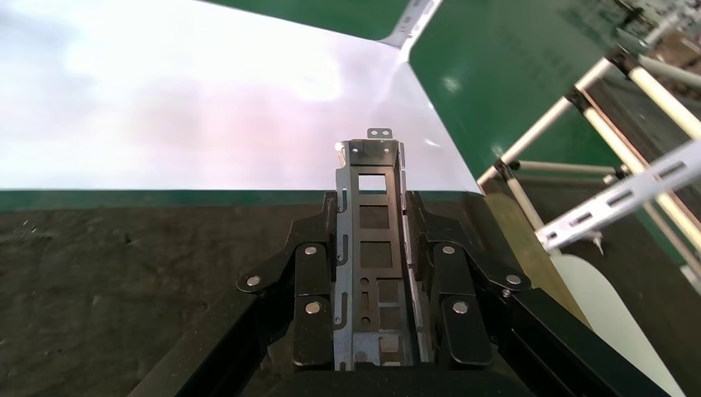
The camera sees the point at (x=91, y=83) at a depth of 39.5 centimetres.
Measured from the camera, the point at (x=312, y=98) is 52.7 centimetres away.
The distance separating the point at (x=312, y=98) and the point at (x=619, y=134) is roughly 66.0 centimetres.
